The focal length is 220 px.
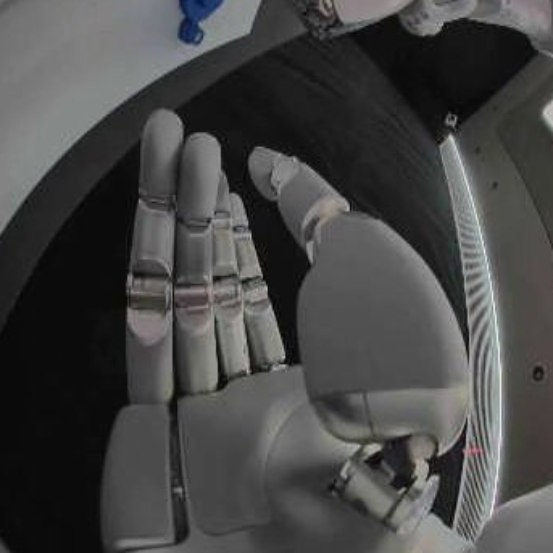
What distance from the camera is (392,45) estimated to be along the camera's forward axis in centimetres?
162.0

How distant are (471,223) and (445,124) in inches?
49.44

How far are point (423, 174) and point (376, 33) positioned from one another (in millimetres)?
1472

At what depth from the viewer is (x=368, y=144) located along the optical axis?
1.214 metres

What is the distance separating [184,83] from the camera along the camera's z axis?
0.221 m

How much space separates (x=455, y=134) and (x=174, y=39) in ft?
10.242

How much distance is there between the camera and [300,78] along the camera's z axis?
3.551 feet

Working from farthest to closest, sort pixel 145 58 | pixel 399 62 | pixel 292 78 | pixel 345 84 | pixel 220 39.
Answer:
pixel 399 62
pixel 345 84
pixel 292 78
pixel 220 39
pixel 145 58

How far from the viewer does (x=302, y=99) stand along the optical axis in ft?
3.384

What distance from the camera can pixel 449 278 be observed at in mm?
1262

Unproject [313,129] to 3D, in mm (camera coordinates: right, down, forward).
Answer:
(191, -608, 1007)

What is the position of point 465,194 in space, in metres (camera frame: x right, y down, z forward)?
(1.877, -0.599, 1.584)

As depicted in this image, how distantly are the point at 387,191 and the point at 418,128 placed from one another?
1.419m

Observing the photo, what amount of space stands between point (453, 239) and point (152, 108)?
6.941 ft

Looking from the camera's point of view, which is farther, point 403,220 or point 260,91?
point 403,220

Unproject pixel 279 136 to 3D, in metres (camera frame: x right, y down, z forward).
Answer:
(0.012, -0.508, 0.898)

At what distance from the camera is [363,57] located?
1.731 m

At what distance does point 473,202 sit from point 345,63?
5.266 feet

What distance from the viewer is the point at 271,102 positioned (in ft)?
3.036

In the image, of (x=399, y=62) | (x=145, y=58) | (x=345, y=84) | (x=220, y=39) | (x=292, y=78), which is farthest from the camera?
(x=399, y=62)

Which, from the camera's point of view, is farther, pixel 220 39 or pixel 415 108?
pixel 415 108

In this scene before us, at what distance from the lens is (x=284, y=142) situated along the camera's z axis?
901 mm
